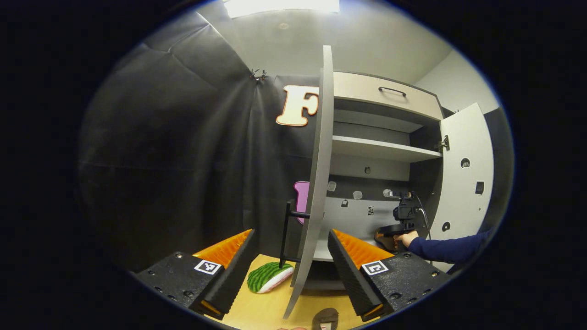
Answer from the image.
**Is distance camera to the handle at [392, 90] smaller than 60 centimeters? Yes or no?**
Yes

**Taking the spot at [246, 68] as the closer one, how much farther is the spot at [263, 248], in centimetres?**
14.1 centimeters

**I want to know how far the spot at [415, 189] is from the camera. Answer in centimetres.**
49.9 centimeters

